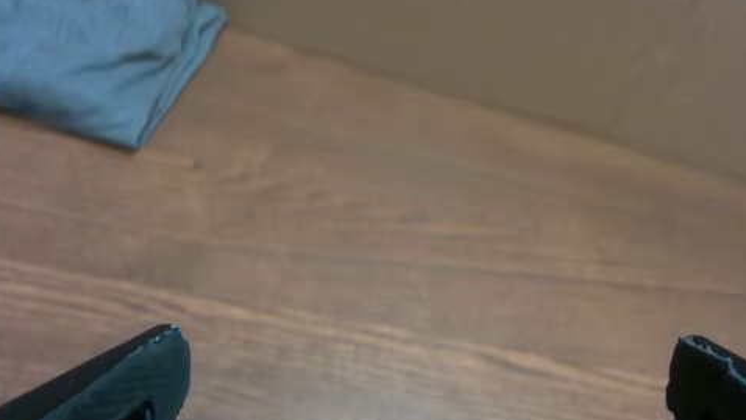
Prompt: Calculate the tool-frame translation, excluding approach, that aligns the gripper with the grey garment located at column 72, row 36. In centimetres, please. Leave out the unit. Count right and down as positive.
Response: [-26.6, -0.1]

